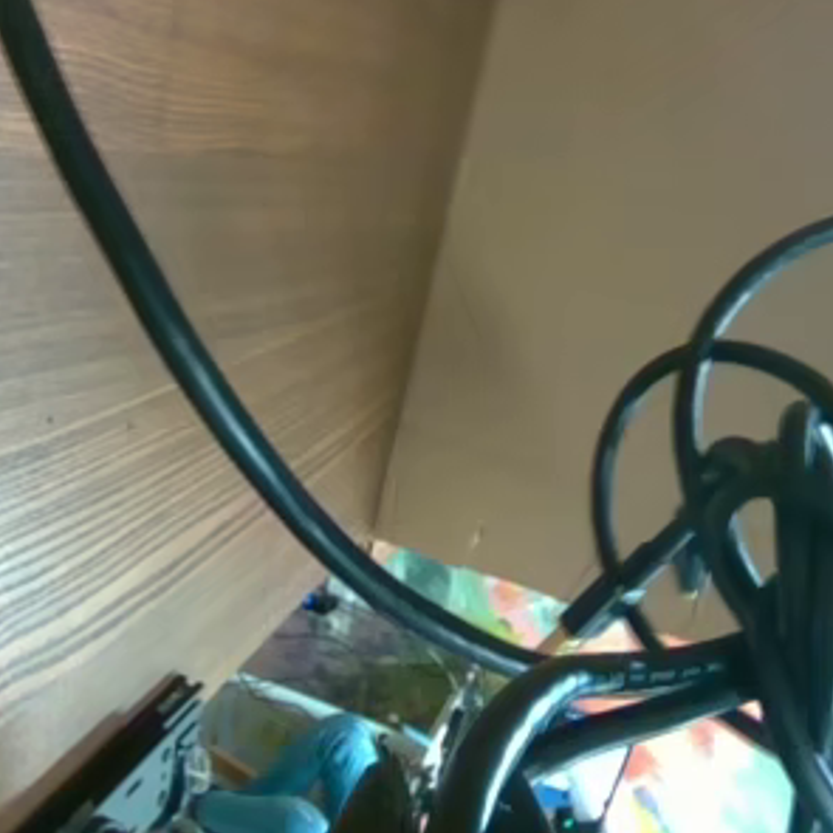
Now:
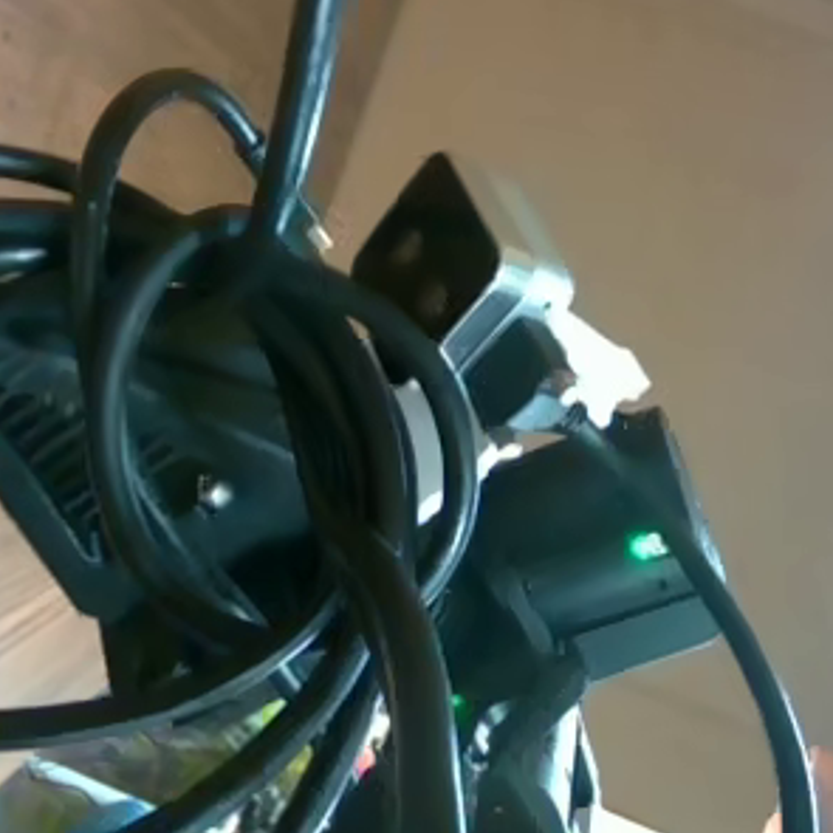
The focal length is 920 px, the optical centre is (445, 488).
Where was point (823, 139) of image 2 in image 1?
out of view
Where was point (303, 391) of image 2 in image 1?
moved
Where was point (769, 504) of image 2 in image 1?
out of view
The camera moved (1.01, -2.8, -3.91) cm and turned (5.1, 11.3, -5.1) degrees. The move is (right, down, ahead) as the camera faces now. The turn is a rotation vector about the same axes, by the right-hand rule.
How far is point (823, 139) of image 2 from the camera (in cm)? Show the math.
In image 1: out of view, so can't triangulate
Estimated depth ≈ 77.5 cm
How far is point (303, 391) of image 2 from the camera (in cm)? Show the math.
In image 1: it moved, so can't triangulate
Estimated depth ≈ 13.0 cm
